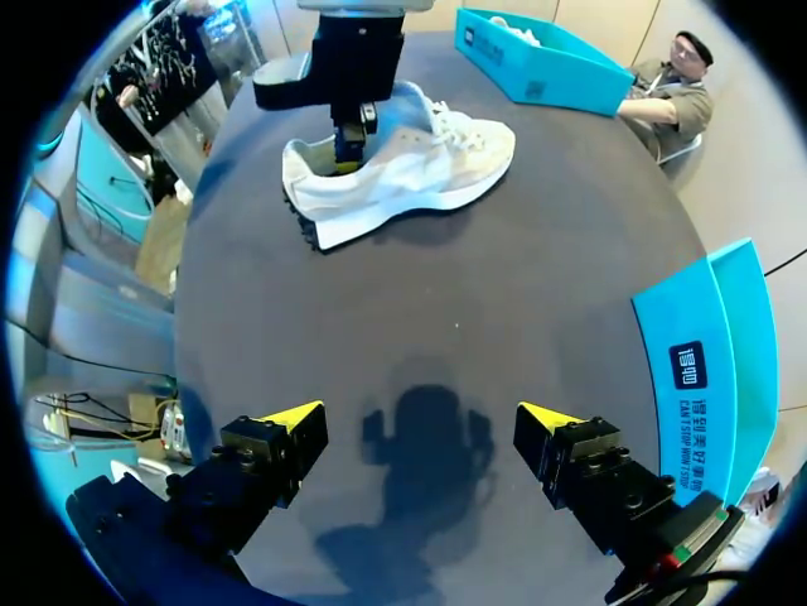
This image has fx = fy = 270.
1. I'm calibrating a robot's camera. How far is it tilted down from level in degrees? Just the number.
74
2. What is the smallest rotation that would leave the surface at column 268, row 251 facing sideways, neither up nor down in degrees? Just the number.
90
